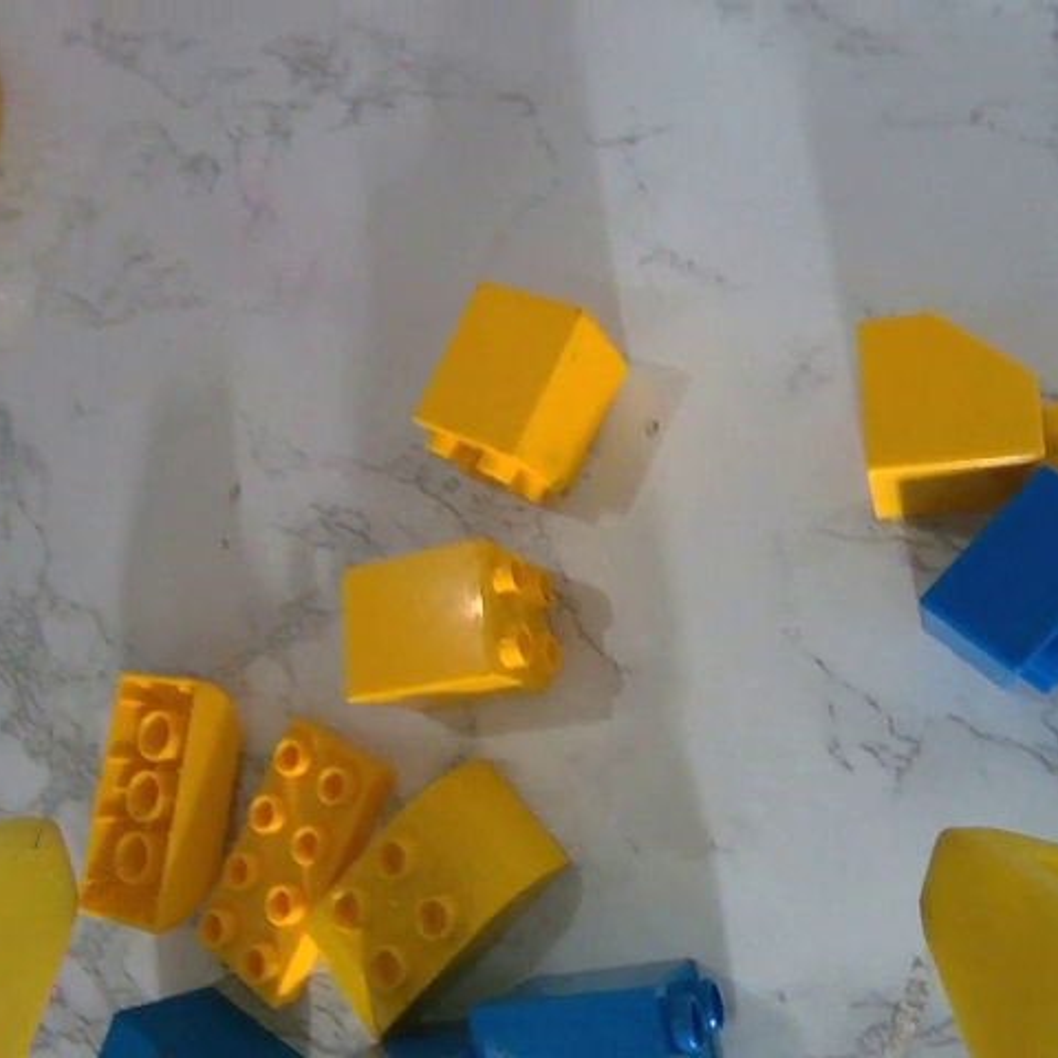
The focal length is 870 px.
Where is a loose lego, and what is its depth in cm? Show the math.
Pixel: (450, 627)
Edges: (345, 626), (552, 618)
Size in the image = √((552 - 345)² + (626 - 618)²) = 207 px
Real size ≈ 4.9 cm
Depth = focal length × real size / size in the image = 870 × 4.9 / 207 = 20.6 cm
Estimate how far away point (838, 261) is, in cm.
20.5
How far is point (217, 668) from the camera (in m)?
0.26
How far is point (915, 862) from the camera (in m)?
0.17
